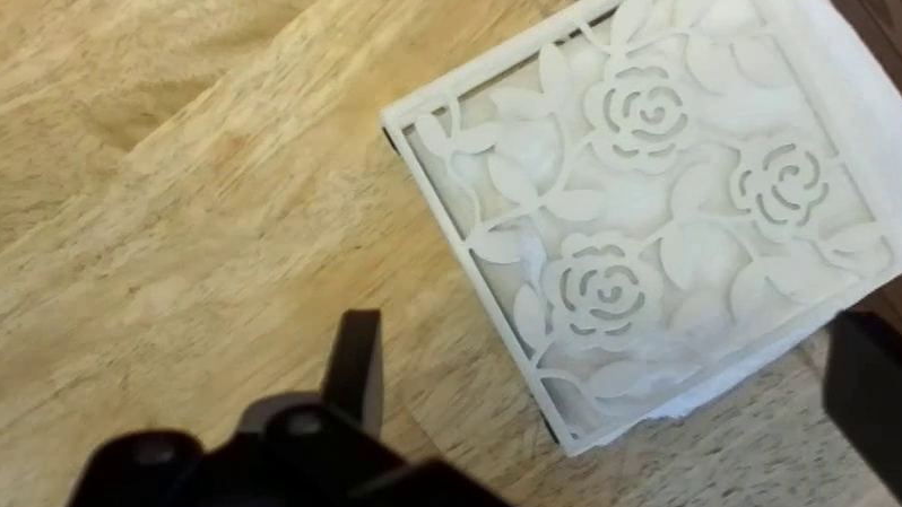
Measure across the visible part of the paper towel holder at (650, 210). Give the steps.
Actual size ≈ 15.6 cm
Edge pixels: (561, 12), (752, 354)
Size in the image = √((752 − 561)² + (354 − 12)²) = 392 px
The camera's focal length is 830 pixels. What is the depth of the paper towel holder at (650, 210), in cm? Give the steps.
Distance from the camera = focal length × actual size ÷ size in the image = 830 × 15.6 ÷ 392 = 33.0 cm
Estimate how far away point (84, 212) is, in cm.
36.8
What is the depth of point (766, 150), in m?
0.331
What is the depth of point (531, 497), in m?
0.374
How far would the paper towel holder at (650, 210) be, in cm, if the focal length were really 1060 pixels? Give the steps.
Distance from the camera = focal length × actual size ÷ size in the image = 1060 × 15.6 ÷ 392 = 42.2 cm
